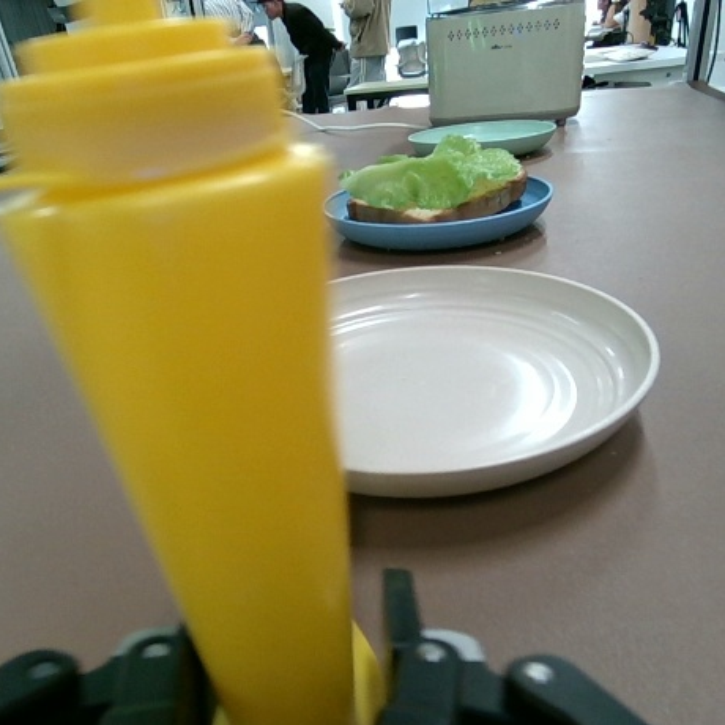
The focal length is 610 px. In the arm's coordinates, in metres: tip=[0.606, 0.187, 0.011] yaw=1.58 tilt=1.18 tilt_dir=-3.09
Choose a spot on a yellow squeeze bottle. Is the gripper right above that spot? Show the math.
Yellow squeeze bottle: pixel (169, 245)
Going straight down, the gripper lands at: (322, 644)
Gap right in the image: about 0.003 m
Gap up in the image: about -0.047 m, ignoring height (the point only appears above the landing spot because of the viewpoint)
Image right, in the arm's axes = (cos(yaw), sin(yaw)) = (cos(1.58), sin(1.58)) = (-0.009, 1.000)
Image up, in the arm's axes = (-sin(yaw), cos(yaw)) = (-1.000, -0.009)
Move = gap right * image right + gap up * image up = 0.003 * (-0.009, 1.000) + (-0.047) * (-1.000, -0.009) = (0.047, 0.003) m
New position = tip + move = (0.606, 0.187) + (0.047, 0.003) = (0.653, 0.190) m
Distance to move = sqrt(0.047^2 + 0.003^2) = 0.047 m
Lined up (within 0.02 m)? 0.047 >= 0.02, so no
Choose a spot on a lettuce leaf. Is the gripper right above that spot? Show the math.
Lettuce leaf: pixel (461, 169)
Going straight down, the gripper lands at: (322, 644)
Gap right in the image: about 0.107 m
Gap up in the image: about 0.400 m
Image right, in the arm's axes = (cos(yaw), sin(yaw)) = (cos(1.58), sin(1.58)) = (-0.009, 1.000)
Image up, in the arm's axes = (-sin(yaw), cos(yaw)) = (-1.000, -0.009)
Move = gap right * image right + gap up * image up = 0.107 * (-0.009, 1.000) + 0.400 * (-1.000, -0.009) = (-0.401, 0.103) m
New position = tip + move = (0.606, 0.187) + (-0.401, 0.103) = (0.205, 0.290) m
Distance to move = sqrt((-0.401)^2 + 0.103^2) = 0.414 m
Lined up (within 0.02 m)? 0.414 >= 0.02, so no
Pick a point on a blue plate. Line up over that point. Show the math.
Blue plate: pixel (449, 235)
Going straight down, the gripper lands at: (322, 644)
Gap right in the image: about 0.086 m
Gap up in the image: about 0.331 m
Image right, in the arm's axes = (cos(yaw), sin(yaw)) = (cos(1.58), sin(1.58)) = (-0.009, 1.000)
Image up, in the arm's axes = (-sin(yaw), cos(yaw)) = (-1.000, -0.009)
Move = gap right * image right + gap up * image up = 0.086 * (-0.009, 1.000) + 0.331 * (-1.000, -0.009) = (-0.332, 0.083) m
New position = tip + move = (0.606, 0.187) + (-0.332, 0.083) = (0.274, 0.270) m
Distance to move = sqrt((-0.332)^2 + 0.083^2) = 0.342 m
Lined up already (within 0.02 m)? 0.342 >= 0.02, so no
